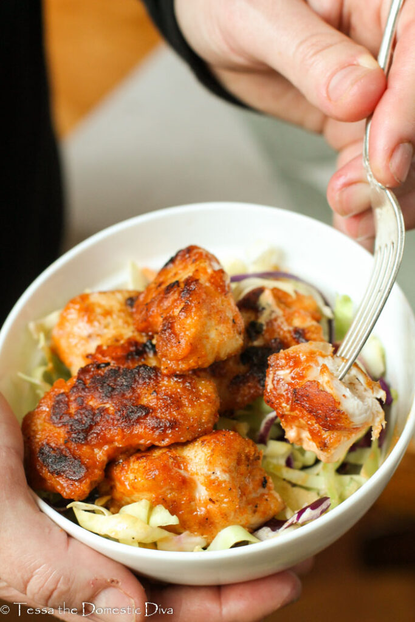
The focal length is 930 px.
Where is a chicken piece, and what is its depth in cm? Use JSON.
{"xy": [109, 422], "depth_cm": 28.4}
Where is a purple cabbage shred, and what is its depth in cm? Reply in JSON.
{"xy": [294, 519], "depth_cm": 28.3}
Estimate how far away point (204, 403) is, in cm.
28.6
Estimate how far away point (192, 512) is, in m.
0.277
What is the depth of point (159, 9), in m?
0.423
